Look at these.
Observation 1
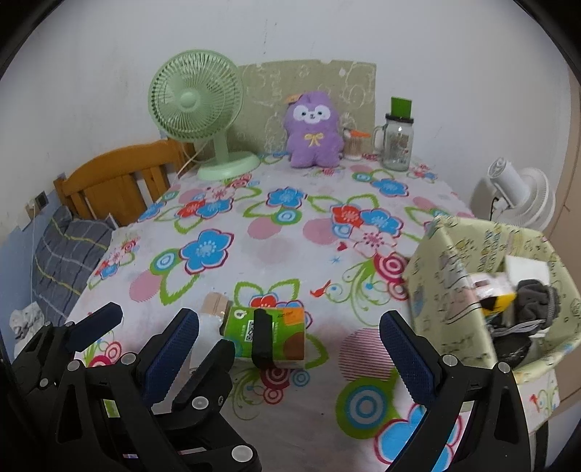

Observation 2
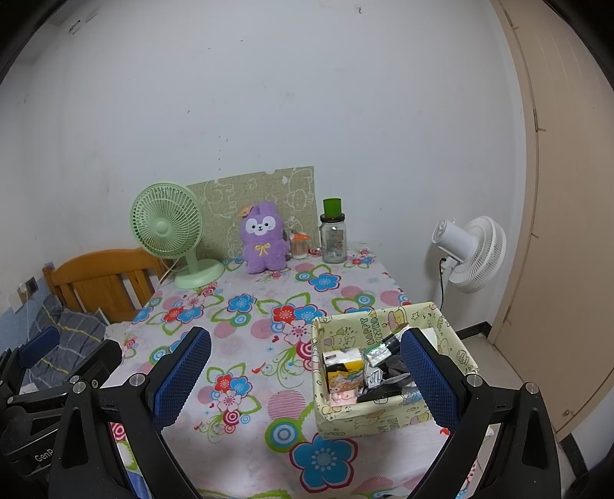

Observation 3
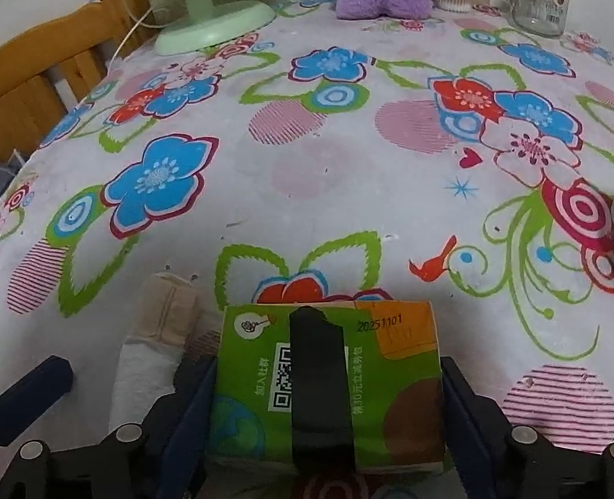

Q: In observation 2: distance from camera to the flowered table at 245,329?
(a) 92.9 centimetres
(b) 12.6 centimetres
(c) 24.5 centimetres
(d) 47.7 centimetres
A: d
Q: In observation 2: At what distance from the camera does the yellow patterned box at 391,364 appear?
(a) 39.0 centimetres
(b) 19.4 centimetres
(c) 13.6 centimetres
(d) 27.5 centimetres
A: d
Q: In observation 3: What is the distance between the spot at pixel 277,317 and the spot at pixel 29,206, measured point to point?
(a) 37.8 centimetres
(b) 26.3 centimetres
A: b
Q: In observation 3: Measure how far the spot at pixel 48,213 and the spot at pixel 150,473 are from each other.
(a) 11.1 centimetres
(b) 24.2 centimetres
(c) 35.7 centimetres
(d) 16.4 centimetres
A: b
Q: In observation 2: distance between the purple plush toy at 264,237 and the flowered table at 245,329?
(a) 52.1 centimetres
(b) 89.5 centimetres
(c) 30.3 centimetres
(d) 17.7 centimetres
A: c
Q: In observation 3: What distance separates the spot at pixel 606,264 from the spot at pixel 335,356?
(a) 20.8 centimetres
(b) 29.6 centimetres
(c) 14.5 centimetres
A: c
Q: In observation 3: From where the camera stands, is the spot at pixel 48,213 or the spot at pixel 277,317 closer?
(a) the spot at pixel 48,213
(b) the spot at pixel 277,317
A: b
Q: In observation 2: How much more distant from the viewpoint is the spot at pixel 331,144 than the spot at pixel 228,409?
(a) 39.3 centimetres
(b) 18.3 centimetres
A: a
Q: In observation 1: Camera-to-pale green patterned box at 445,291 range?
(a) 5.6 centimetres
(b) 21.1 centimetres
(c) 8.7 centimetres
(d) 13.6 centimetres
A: d
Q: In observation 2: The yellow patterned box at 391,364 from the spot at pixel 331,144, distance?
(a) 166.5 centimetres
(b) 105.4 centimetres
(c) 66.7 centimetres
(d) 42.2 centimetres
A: c
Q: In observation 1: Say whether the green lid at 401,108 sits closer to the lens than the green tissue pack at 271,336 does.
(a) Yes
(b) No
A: b
